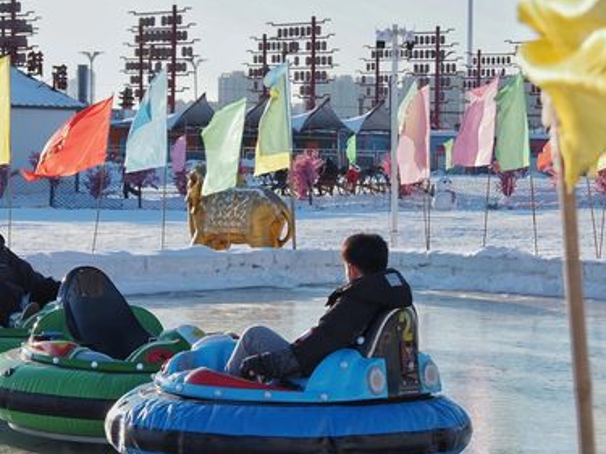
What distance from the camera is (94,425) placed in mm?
8841

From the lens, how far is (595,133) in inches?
102

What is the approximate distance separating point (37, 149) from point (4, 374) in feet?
135

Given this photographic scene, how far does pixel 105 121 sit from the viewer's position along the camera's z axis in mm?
20156

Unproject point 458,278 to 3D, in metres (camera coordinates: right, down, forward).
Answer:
(1.97, 0.66, 21.44)

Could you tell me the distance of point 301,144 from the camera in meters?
64.5

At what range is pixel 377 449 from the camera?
25.0 ft

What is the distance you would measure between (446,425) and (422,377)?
29 cm

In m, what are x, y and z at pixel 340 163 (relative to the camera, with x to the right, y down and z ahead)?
(1.20, -2.04, 54.72)

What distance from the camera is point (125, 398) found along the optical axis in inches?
326

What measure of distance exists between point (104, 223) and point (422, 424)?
2689 cm

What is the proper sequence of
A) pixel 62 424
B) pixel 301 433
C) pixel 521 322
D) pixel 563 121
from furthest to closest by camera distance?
1. pixel 521 322
2. pixel 62 424
3. pixel 301 433
4. pixel 563 121

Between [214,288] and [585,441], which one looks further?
[214,288]

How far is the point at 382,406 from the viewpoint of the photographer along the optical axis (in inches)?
307

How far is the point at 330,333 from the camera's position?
7828 millimetres

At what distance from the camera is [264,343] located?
8.09 m

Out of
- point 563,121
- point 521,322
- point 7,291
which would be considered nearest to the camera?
point 563,121

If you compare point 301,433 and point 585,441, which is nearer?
point 585,441

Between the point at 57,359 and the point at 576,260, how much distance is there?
22.4 feet

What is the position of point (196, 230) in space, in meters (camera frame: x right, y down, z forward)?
(-1.57, 0.05, 24.97)

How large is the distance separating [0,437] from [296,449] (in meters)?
2.80

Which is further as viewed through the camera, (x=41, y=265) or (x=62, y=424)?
(x=41, y=265)

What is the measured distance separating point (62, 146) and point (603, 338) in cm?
753
